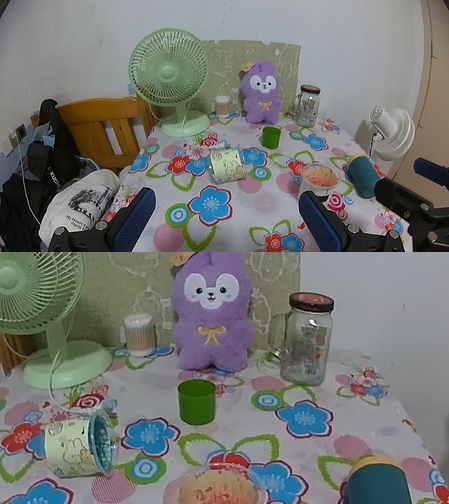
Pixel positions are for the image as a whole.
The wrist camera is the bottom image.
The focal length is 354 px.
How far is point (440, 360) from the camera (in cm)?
63.3
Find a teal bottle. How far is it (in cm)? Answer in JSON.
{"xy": [382, 502], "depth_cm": 27.8}
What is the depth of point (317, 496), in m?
0.358
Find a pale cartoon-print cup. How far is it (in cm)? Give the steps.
Pixel: (81, 448)
Edges: (72, 417), (85, 476)
Apparent size = sqrt((85 - 72)^2 + (476 - 417)^2) = 60 px
Real size ≈ 6.8 cm
Depth = focal length * real size / apparent size = 354 * 6.8 / 60 = 40.1 cm
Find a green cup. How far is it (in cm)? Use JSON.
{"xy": [196, 402], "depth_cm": 46.0}
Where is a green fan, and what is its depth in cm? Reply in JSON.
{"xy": [20, 276], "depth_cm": 43.6}
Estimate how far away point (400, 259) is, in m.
0.540
